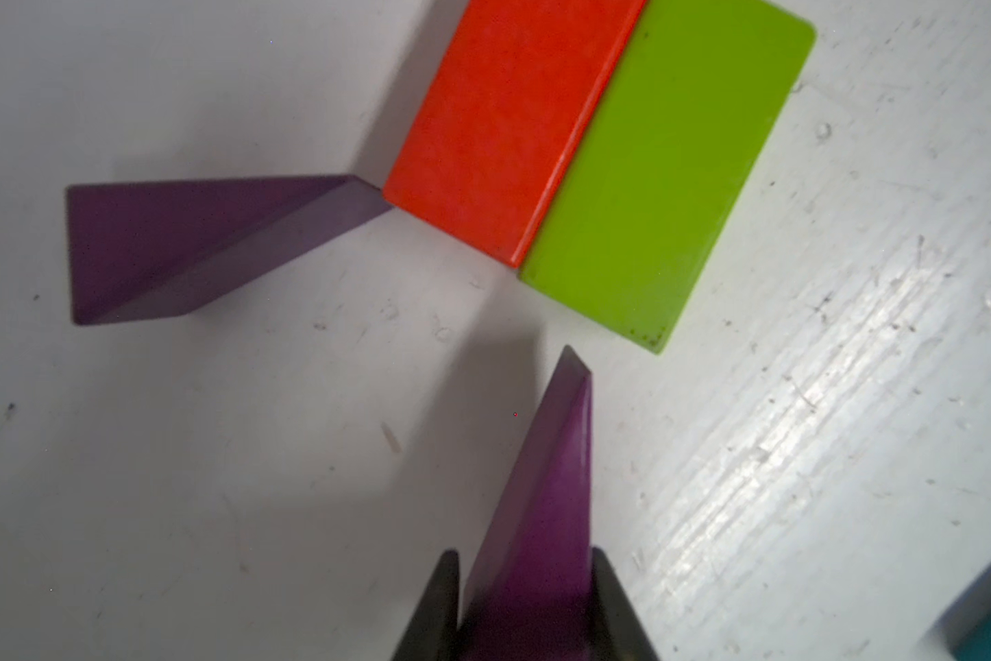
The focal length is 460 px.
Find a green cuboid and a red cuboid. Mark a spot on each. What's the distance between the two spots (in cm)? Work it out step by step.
Green cuboid: at (670, 145), depth ≈ 8.2 cm
Red cuboid: at (519, 81), depth ≈ 8.4 cm
Gap in the image plane ≈ 2.9 cm
Depth gap = 8.4 - 8.2 = 0.2 cm
Distance = sqrt(gap in the image plane^2 + depth gap^2) = sqrt(2.9^2 + 0.2^2) = 2.9 cm
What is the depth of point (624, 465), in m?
0.114
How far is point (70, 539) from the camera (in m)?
0.124
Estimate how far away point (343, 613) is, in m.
0.120
